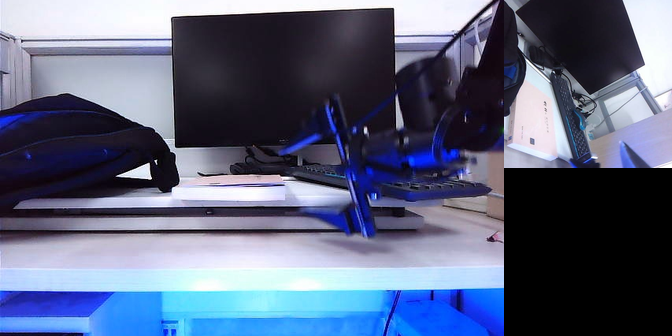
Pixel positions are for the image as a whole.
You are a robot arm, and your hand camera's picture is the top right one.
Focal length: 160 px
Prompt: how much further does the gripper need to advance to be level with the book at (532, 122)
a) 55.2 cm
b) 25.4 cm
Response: b)

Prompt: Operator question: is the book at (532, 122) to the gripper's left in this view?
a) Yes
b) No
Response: a)

